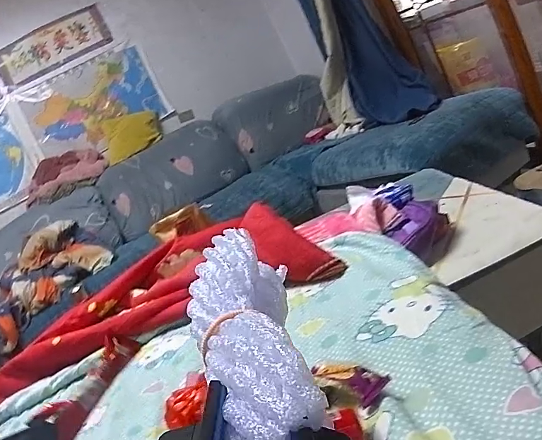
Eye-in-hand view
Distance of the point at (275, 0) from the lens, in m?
Around 3.258 metres
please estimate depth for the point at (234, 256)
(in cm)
Around 18.3 centimetres
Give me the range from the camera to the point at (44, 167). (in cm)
Around 270.9 centimetres
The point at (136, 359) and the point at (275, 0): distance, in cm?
Around 333.4 centimetres
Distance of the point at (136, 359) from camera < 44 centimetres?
No
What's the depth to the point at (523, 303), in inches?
Around 31.7 inches
